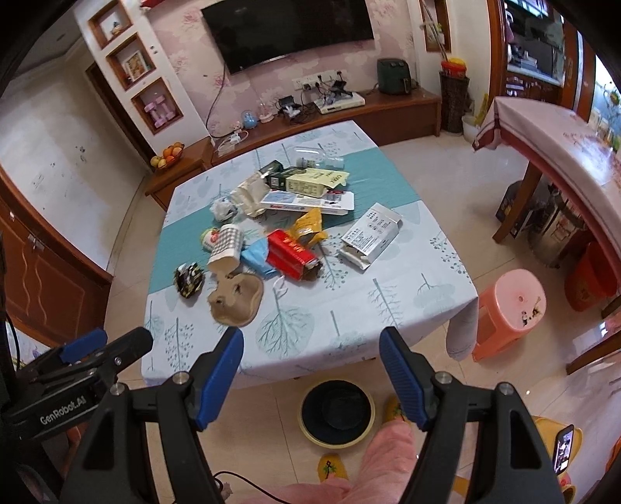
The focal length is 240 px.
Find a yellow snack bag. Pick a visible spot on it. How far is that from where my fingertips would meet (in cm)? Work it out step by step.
Where the fingertips would meet: at (313, 332), depth ≈ 12.9 cm
Yellow snack bag: at (307, 232), depth ≈ 40.1 cm
Forward = object depth − fingertip depth = 40.1 − 12.9 = 27.2 cm
Right of the fingertips ≈ -0.8 cm
Down from the fingertips ≈ -9.6 cm
Straight-line distance = √(forward² + right² + down²) = √(27.2² + (-0.8)² + (-9.6)²) = 28.9 cm
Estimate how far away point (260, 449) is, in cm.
79.4
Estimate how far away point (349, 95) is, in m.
1.369
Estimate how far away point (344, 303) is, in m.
0.365
